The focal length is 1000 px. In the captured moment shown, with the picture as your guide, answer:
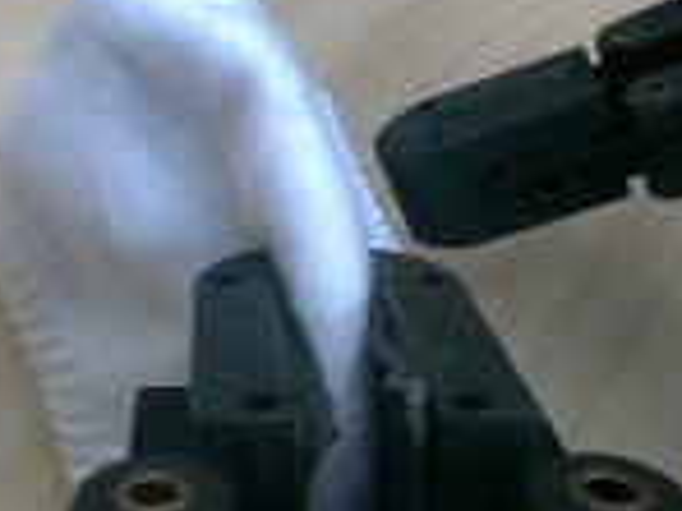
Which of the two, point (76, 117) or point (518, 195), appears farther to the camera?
point (518, 195)

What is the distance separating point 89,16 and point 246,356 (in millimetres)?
45

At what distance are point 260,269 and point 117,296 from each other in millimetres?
31

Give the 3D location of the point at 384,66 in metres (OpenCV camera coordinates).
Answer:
(0.010, -0.045, 0.242)

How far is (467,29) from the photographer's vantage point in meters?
0.267

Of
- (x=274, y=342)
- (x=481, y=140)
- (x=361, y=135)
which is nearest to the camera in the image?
(x=274, y=342)

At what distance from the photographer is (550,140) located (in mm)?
172

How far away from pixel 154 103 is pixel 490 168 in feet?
0.266

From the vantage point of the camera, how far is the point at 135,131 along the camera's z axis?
110 millimetres

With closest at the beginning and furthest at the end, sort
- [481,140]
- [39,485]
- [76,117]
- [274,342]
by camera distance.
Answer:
1. [274,342]
2. [76,117]
3. [39,485]
4. [481,140]

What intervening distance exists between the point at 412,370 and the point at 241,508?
18mm

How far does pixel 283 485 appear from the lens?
0.077 metres

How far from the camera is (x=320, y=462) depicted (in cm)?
9.0

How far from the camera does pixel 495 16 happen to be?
0.911 ft

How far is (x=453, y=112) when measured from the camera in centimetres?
17.9

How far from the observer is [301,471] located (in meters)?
0.081

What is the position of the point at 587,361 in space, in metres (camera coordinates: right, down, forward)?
(0.056, 0.025, 0.239)

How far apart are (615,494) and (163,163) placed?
61 millimetres

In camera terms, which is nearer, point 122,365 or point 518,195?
point 122,365

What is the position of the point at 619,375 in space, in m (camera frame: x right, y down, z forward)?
(0.065, 0.028, 0.243)

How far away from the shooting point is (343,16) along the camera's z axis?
0.241 metres

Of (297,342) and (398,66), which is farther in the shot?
(398,66)

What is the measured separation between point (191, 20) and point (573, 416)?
15.5 centimetres
